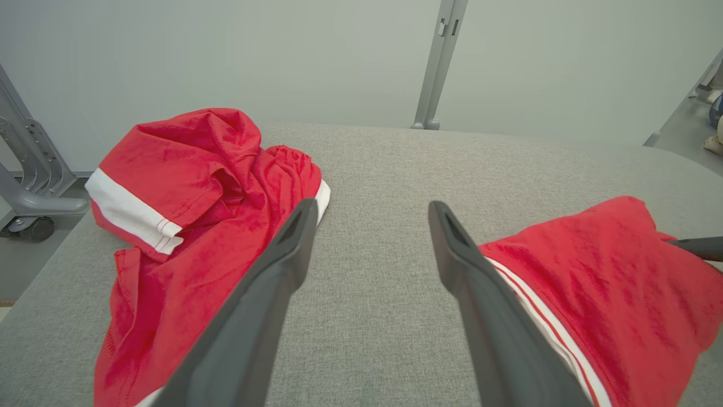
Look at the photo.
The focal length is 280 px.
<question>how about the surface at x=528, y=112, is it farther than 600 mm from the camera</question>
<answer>yep</answer>
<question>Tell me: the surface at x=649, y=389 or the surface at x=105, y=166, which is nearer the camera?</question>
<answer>the surface at x=649, y=389</answer>
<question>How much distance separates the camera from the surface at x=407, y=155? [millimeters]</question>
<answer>roughly 388 mm</answer>
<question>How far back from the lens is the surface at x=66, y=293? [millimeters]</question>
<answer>roughly 212 mm</answer>
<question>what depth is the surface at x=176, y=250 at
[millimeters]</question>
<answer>roughly 226 mm</answer>
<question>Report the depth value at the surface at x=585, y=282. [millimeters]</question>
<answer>roughly 213 mm</answer>
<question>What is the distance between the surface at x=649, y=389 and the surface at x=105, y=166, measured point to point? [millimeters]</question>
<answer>roughly 452 mm</answer>
